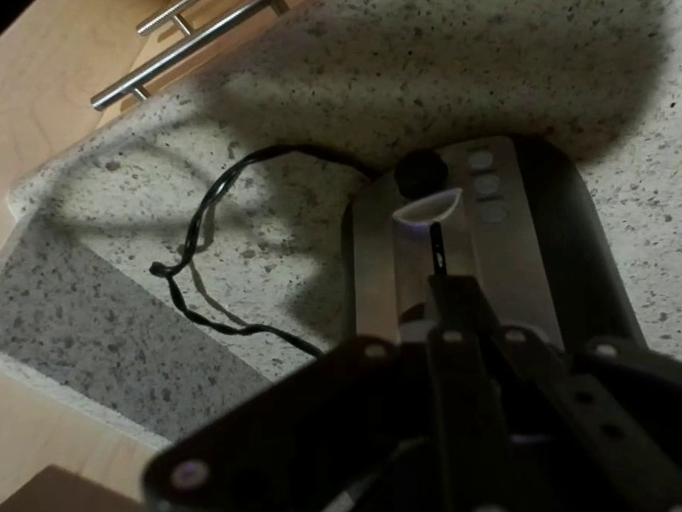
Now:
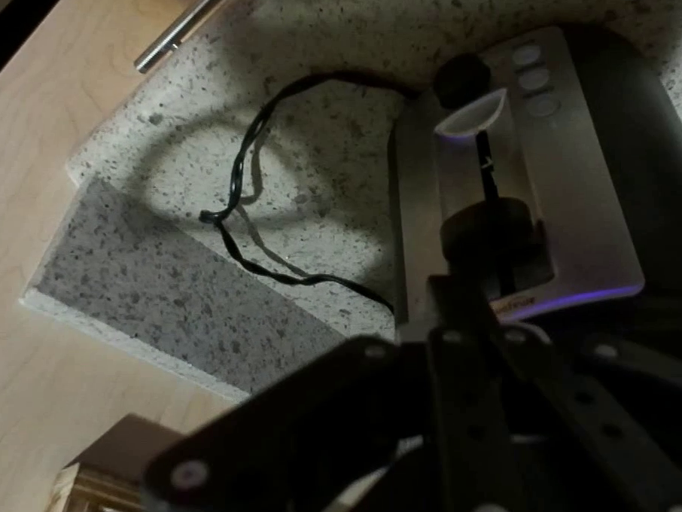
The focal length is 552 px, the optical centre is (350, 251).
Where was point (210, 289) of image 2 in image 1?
[145, 334]
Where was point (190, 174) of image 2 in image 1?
[140, 220]
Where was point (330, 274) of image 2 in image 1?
[268, 325]
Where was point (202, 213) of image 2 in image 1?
[154, 264]
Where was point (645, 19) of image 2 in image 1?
[578, 138]
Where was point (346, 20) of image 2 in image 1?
[317, 103]
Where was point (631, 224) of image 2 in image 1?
[562, 338]
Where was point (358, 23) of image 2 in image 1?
[327, 107]
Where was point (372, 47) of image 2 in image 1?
[337, 129]
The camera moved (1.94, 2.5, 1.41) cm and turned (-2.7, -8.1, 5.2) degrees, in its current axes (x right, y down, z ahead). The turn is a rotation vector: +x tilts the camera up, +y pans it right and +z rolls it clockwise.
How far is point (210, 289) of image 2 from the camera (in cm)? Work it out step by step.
Same point in image 1: (145, 334)
Lens distortion: small
Corrected for the turn = (145, 334) rotated by (2.7, 8.1, -5.2) degrees = (238, 319)
Parallax in y = 319 - 289 = 30 px
Pixels from centre = 319 - 251 = 68 px
Depth = (focal length × move down - pixels from centre × move ahead) / parallax = (552 × 2.5 - 68 × 1.41) / 30 = (1380 - 95.88) / 30 = 1284.12 / 30 = 42.8 cm
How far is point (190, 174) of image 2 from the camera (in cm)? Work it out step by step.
Same point in image 1: (140, 220)
Lens distortion: small
Corrected for the turn = (140, 220) rotated by (2.7, 8.1, -5.2) degrees = (222, 211)
Parallax in y = 211 - 174 = 37 px
Pixels from centre = 211 - 251 = -40 px
Depth = (focal length × move down - pixels from centre × move ahead) / parallax = (552 × 2.5 - (-40) × 1.41) / 37 = (1380 - (-56.4)) / 37 = 1436.4 / 37 = 38.8 cm
